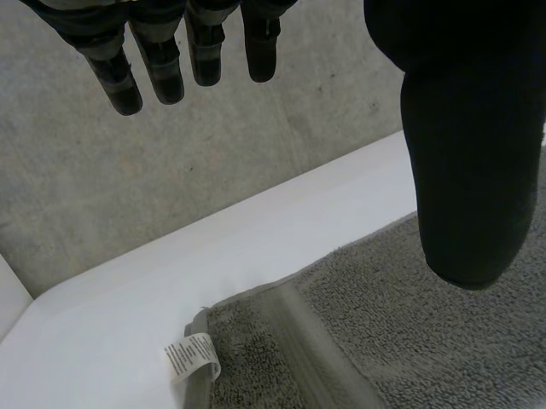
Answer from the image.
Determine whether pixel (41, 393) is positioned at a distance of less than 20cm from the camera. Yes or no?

No

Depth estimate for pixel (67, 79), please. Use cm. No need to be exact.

55cm

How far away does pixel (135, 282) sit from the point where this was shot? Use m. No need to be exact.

0.52m

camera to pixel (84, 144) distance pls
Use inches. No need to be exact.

23in

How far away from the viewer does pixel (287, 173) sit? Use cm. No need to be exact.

71cm

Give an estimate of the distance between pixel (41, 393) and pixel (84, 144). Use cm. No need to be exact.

39cm

